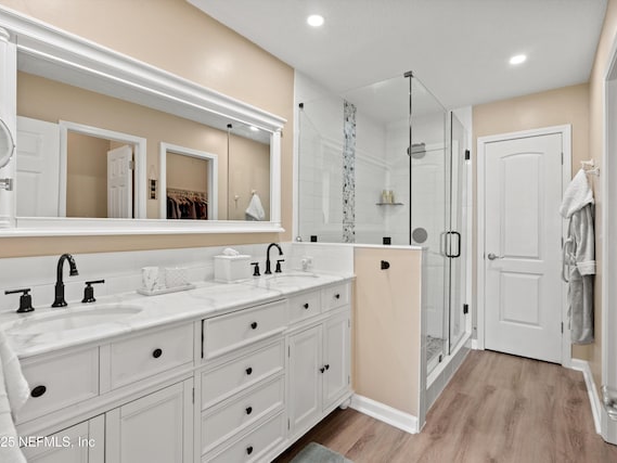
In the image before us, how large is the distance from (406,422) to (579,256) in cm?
170

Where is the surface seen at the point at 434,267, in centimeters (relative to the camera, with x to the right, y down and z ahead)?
(98, 28, 252)

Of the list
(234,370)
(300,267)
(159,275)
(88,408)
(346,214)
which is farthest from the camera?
(346,214)

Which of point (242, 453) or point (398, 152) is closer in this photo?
point (242, 453)

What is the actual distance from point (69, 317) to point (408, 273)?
5.77 ft

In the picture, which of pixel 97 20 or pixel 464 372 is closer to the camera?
pixel 97 20

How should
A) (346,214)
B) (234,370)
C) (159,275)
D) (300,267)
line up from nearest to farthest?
(234,370) < (159,275) < (300,267) < (346,214)

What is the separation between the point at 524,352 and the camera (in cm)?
316

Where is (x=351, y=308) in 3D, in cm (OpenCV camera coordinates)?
(31, 54, 231)

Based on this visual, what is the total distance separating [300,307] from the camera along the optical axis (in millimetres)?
1871

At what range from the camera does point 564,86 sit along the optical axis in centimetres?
296

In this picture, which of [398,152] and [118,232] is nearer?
[118,232]

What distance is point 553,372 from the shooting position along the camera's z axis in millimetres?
2833

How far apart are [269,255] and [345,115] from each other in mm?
1588

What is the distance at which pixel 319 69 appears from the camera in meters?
2.79

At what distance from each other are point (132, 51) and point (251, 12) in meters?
0.77

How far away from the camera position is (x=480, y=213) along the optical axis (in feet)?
11.1

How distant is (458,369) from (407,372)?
1150 mm

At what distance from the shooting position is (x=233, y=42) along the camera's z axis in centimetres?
228

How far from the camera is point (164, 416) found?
125 centimetres

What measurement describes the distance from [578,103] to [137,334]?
384cm

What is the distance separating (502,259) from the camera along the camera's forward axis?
328 centimetres

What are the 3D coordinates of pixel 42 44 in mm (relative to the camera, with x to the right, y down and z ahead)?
(-1140, -803, 1463)
